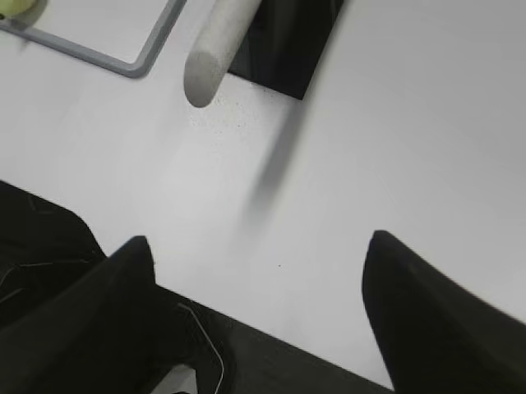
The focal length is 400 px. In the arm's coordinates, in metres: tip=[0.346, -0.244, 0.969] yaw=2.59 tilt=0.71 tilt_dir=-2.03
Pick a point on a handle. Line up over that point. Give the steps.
Handle: at (216, 45)
Spot straight below the gripper: (276, 286)
Gap right in the image ≈ -0.018 m
Gap up in the image ≈ 0.092 m
Image right, in the arm's axes = (cos(yaw), sin(yaw)) = (cos(2.59), sin(2.59)) = (-0.852, 0.524)
Image up, in the arm's axes = (-sin(yaw), cos(yaw)) = (-0.524, -0.852)
Move = gap right × image right + gap up × image up = -0.018 × (-0.852, 0.524) + 0.092 × (-0.524, -0.852) = (-0.033, -0.088) m
Goal = tip + move = (0.346, -0.244) + (-0.033, -0.088) = (0.313, -0.332) m
Distance to move = √((-0.033)² + (-0.088)²) = 0.094 m
Lined up before moving (within 0.02 m)? 0.094 ≥ 0.02, so no
